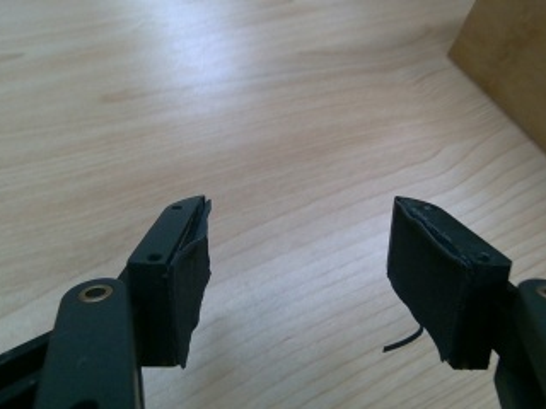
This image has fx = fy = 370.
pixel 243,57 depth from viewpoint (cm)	21.8
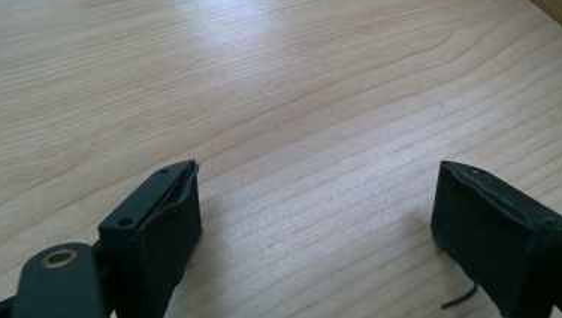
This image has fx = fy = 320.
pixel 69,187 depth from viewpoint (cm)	11.1
